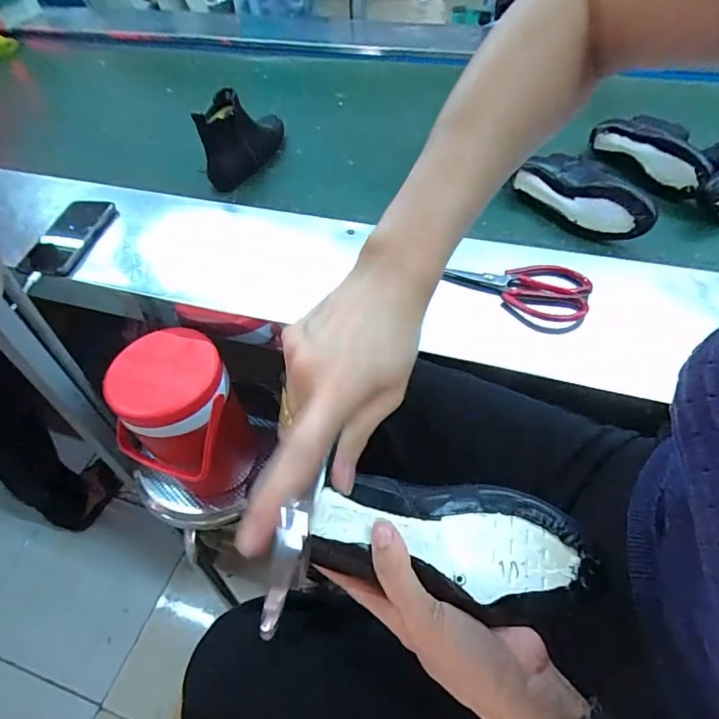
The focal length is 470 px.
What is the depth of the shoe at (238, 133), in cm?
87.0
